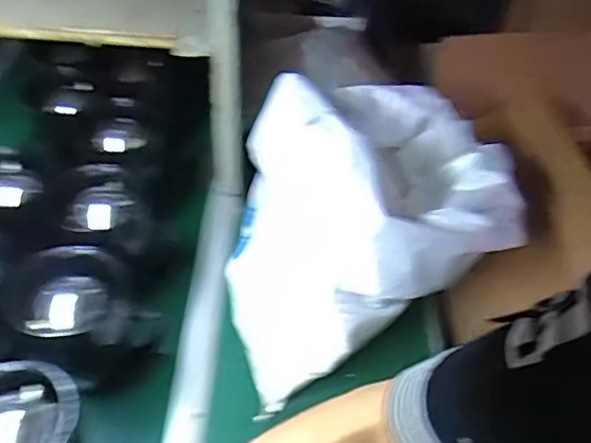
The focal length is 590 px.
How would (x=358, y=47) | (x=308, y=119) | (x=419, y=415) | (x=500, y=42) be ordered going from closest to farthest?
(x=419, y=415) < (x=308, y=119) < (x=500, y=42) < (x=358, y=47)

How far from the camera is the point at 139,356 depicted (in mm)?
836

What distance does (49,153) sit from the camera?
0.90 m

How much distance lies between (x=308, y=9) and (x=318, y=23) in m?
0.05

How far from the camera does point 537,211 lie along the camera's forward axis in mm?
967

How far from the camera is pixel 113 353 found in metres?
0.81

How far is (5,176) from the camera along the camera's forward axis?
851mm

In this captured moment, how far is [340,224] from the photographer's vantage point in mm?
803

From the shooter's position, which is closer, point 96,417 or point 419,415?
point 419,415

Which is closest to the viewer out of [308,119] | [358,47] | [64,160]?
[308,119]

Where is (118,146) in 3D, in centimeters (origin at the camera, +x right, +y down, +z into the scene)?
(-26.9, -11.4, 89.8)

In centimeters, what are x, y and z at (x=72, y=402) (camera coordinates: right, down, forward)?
(-22.4, 18.2, 59.5)

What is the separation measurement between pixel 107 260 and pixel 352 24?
0.84 meters

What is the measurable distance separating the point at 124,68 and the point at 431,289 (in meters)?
0.64

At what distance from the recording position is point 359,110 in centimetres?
85.3

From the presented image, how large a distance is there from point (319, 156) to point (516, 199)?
28.3cm

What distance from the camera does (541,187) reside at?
0.97 meters

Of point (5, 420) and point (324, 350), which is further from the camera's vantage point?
point (324, 350)

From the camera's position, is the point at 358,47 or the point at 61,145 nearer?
the point at 61,145

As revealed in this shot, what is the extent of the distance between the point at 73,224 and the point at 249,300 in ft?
0.85

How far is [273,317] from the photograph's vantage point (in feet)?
2.64

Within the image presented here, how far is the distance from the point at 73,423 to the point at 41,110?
566 mm

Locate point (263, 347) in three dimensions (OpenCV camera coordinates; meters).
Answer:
(-0.043, 0.171, 0.803)
